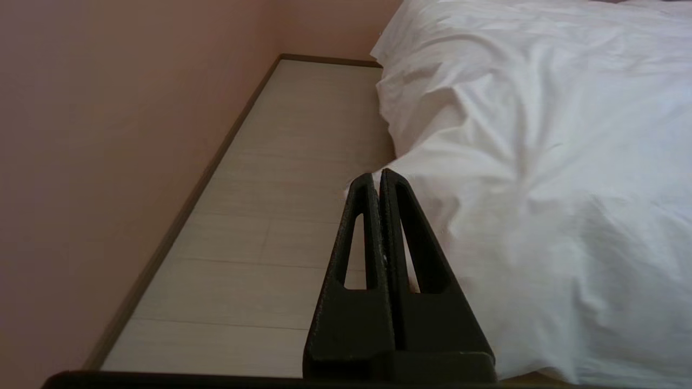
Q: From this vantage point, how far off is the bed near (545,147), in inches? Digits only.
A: 18.0
